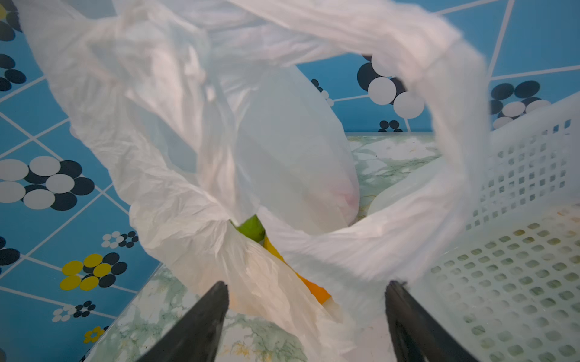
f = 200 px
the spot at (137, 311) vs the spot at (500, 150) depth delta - 21.1cm
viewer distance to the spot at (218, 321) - 8.5cm
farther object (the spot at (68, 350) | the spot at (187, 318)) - the spot at (68, 350)
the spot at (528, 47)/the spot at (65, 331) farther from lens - the spot at (65, 331)
